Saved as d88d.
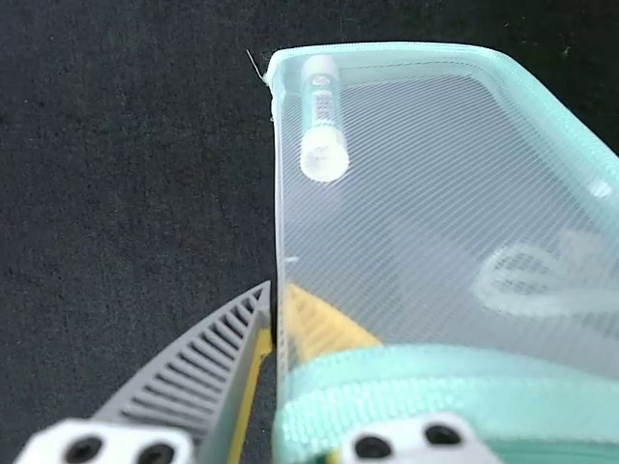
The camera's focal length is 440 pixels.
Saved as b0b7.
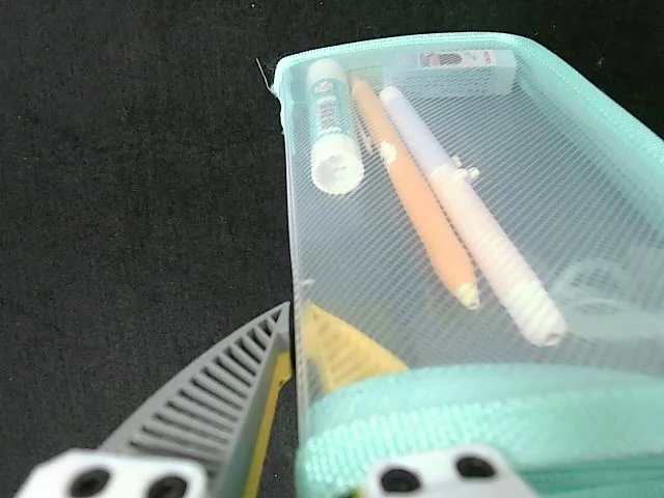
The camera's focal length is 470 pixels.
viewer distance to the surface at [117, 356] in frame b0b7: 0.241 m
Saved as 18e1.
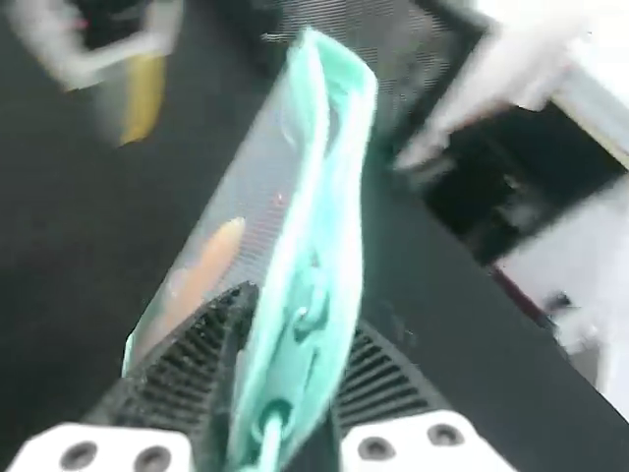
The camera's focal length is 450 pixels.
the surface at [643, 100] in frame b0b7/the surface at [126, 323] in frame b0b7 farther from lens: the surface at [126, 323] in frame b0b7
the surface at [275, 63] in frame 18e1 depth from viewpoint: 0.583 m
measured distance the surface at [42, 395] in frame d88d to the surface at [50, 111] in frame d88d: 0.162 m
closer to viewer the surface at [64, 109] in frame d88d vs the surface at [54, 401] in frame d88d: the surface at [64, 109] in frame d88d
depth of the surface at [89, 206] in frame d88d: 0.227 m
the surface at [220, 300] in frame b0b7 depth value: 0.232 m
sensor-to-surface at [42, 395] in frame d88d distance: 0.256 m
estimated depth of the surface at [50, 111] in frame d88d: 0.215 m
